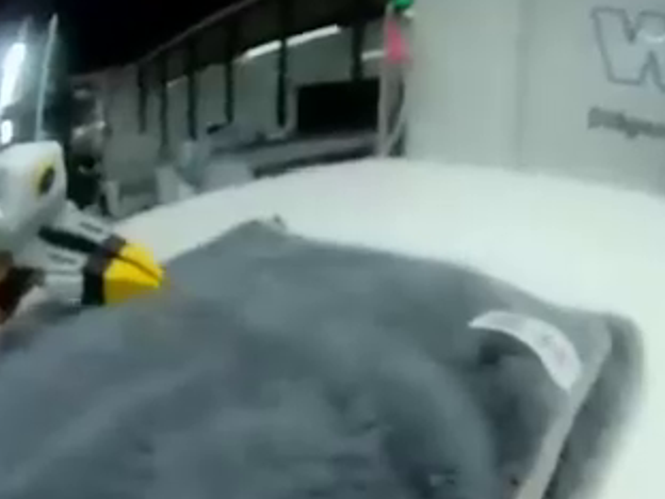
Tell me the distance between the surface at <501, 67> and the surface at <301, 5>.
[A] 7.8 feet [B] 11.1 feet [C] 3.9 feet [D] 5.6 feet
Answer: A
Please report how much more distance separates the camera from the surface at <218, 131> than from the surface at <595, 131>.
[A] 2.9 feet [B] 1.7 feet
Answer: B
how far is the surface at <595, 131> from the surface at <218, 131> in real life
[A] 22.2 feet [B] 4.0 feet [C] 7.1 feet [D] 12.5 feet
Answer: C
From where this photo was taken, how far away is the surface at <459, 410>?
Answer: 0.5 feet.
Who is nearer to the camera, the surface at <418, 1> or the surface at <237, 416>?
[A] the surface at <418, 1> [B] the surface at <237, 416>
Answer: B
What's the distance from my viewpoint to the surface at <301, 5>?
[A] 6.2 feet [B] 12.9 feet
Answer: B
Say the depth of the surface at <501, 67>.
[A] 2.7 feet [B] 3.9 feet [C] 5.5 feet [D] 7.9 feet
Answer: D
